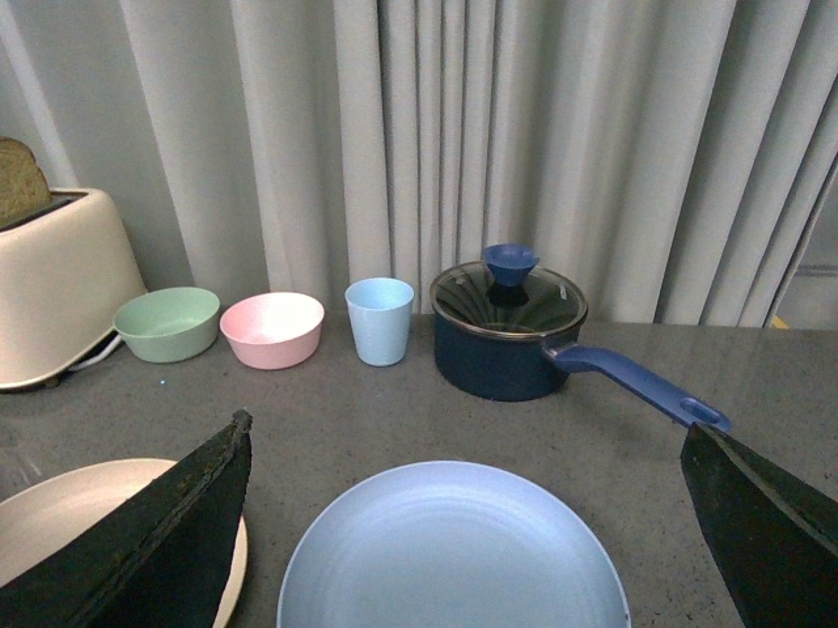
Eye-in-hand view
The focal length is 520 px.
From the wrist cam's point of view, where is the beige plate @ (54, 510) relative to the gripper's aim, horizontally and vertically? Answer in a sentence.

The lateral and vertical move bringing the gripper in line with the beige plate is 0.287 meters to the left and 0.254 meters down.

Align with the long handle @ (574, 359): left or right? Answer in a sentence.

In the photo, the long handle is found to the right of the gripper.

Question for the scene: gripper goes 0.2 meters ahead in its facing direction — is the long handle still beyond it?

yes

